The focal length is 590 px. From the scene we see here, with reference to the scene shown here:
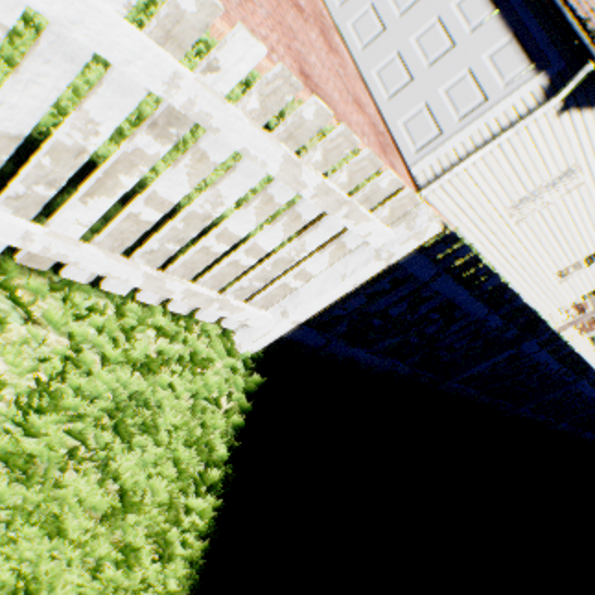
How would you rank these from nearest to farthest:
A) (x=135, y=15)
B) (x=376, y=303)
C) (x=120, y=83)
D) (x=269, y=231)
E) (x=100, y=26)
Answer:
1. (x=100, y=26)
2. (x=120, y=83)
3. (x=269, y=231)
4. (x=376, y=303)
5. (x=135, y=15)

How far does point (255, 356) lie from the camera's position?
3563 millimetres

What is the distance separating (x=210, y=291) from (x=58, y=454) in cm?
118

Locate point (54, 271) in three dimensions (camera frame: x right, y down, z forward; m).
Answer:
(-1.14, -0.11, 2.76)

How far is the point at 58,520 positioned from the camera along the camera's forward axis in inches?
75.1

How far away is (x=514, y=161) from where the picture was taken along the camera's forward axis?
11953 millimetres

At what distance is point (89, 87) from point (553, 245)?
1406 cm

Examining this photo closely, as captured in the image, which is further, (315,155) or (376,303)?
(376,303)

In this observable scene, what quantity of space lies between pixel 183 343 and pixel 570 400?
7.32 meters

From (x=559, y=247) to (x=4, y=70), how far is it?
49.4ft

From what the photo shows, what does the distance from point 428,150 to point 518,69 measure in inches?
77.3

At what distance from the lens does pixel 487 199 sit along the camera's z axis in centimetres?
1278

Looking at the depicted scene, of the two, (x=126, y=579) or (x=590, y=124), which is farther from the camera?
(x=590, y=124)

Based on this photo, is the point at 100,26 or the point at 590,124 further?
the point at 590,124

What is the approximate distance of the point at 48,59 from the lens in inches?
68.6

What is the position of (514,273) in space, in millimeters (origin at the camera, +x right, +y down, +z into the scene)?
(5746, -495, 16386)

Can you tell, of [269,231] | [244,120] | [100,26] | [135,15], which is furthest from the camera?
[135,15]

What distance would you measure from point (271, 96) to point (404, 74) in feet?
38.6

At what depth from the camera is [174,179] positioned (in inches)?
89.9

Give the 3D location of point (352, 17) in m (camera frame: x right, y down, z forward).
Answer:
(1.15, -5.93, 14.24)

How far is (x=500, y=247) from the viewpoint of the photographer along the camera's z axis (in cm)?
1480

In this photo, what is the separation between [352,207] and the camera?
2.75 meters

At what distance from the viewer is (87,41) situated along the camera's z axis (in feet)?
5.57
